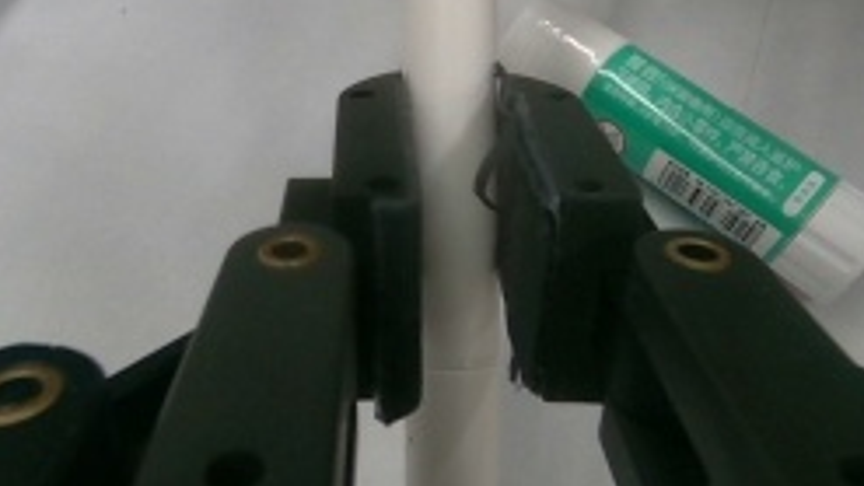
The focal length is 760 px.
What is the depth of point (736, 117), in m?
0.173
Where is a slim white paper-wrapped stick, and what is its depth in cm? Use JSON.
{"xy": [463, 466], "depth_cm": 9.5}
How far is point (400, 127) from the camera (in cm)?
8.8
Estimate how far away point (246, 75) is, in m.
0.215
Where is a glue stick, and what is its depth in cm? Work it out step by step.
Position in the image: (750, 187)
Opposite edges: (661, 191), (721, 101)
Span in pixels = √((721 - 661)² + (191 - 101)²) = 108 px
Physical span ≈ 2.4 cm
Depth = focal length × physical span / span in pixels = 760 × 2.4 / 108 = 16.9 cm
